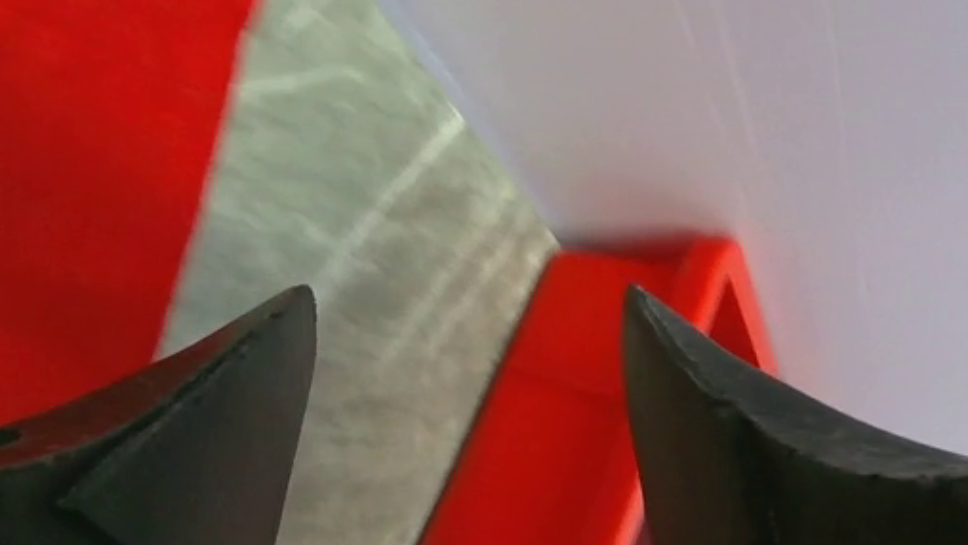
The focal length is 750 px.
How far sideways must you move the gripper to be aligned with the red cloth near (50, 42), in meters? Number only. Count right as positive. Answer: -0.081
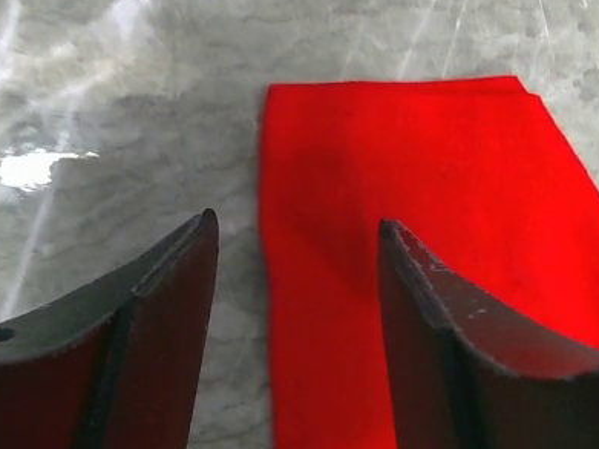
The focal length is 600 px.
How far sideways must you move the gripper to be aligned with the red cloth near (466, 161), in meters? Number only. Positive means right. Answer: 0.051
